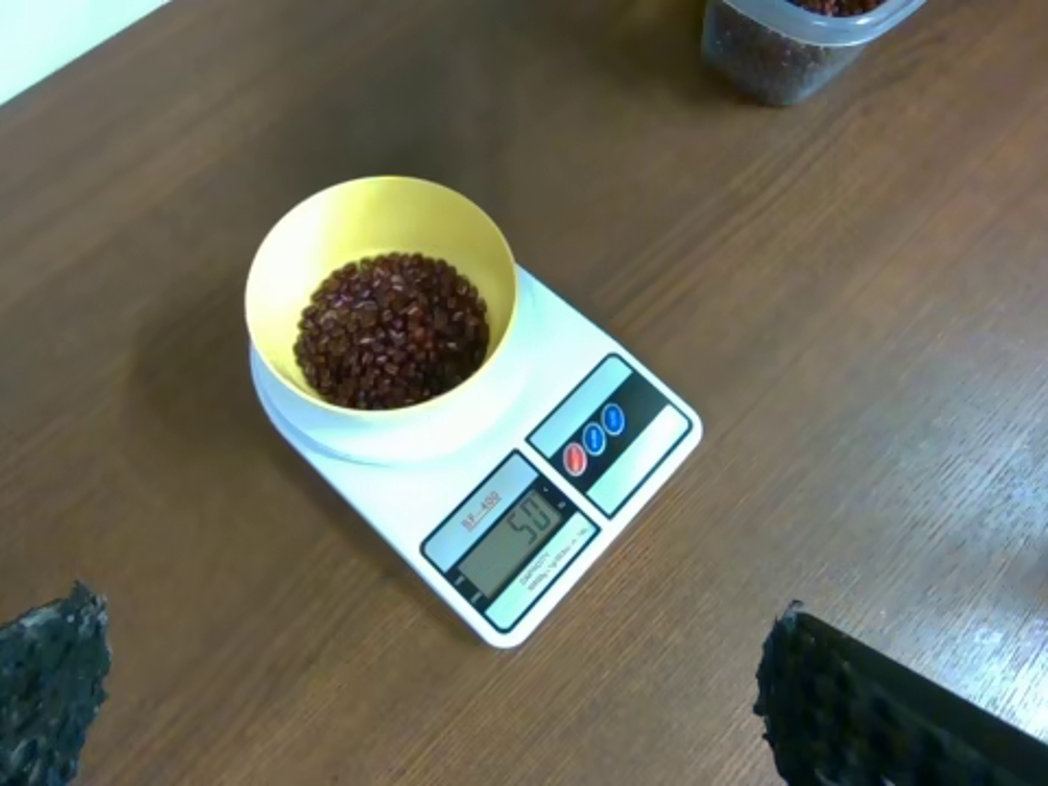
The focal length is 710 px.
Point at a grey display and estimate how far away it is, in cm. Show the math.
Location: (509, 536)
Edges: (473, 584), (548, 502)
Apparent size = √((548 − 473)² + (584 − 502)²) = 111 px
True size ≈ 5.2 cm
Depth = focal length × true size ÷ apparent size = 710 × 5.2 ÷ 111 = 33.3 cm
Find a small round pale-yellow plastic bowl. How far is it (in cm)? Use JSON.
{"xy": [274, 284], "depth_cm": 32.7}
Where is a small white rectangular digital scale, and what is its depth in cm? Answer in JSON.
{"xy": [557, 328], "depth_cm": 36.9}
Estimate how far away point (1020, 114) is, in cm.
45.0
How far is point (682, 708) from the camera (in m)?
0.315
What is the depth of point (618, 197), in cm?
43.1
